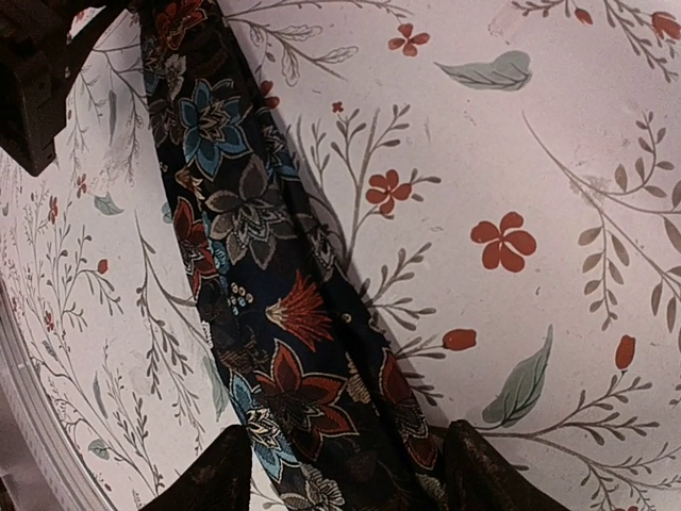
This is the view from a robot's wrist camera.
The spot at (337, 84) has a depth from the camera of 4.3 inches.
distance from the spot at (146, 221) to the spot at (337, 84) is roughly 4.0 inches
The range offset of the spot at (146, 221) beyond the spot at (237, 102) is 1.4 inches.
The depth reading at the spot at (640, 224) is 3.0 inches.
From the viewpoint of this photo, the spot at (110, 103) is 6.3 inches away.
